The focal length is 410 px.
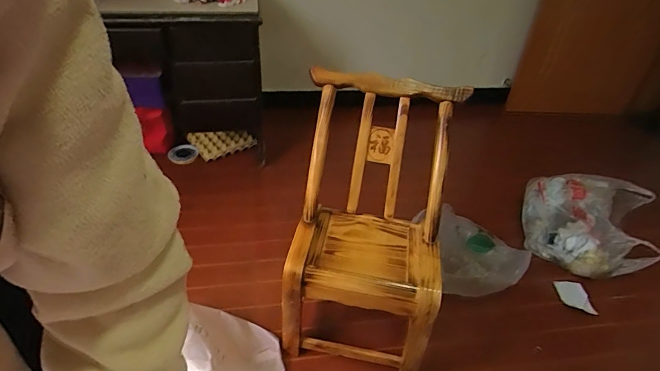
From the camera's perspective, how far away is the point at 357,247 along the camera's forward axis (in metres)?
1.07

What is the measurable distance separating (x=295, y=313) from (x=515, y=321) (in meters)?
0.70

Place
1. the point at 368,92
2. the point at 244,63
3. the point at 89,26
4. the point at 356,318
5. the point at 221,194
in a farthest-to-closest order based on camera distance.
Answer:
the point at 221,194 > the point at 244,63 > the point at 356,318 > the point at 368,92 > the point at 89,26

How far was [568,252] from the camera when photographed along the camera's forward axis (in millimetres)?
1341

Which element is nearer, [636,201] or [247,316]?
[247,316]

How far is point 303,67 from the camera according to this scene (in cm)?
185.3

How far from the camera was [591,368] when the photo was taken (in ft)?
3.75

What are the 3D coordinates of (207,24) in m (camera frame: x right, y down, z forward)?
(-0.430, -0.563, 1.411)

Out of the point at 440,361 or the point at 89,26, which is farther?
the point at 440,361

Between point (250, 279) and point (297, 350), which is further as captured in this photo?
point (250, 279)

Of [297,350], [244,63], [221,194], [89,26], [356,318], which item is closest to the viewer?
[89,26]

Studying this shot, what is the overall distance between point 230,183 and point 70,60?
1.65 metres

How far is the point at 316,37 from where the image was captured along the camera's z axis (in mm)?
1755

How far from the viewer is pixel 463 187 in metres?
1.63

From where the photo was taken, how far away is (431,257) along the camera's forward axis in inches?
40.21

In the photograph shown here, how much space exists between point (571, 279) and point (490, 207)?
1.252 ft

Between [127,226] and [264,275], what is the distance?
1170 mm

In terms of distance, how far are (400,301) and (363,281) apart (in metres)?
0.10

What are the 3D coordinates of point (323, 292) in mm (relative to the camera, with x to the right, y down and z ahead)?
(-17, 262, 1014)

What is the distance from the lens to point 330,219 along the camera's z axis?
1146mm

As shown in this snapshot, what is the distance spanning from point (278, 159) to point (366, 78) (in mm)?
870

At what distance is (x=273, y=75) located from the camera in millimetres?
1977

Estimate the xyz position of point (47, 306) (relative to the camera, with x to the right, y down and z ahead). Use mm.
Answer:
(-185, 79, 266)
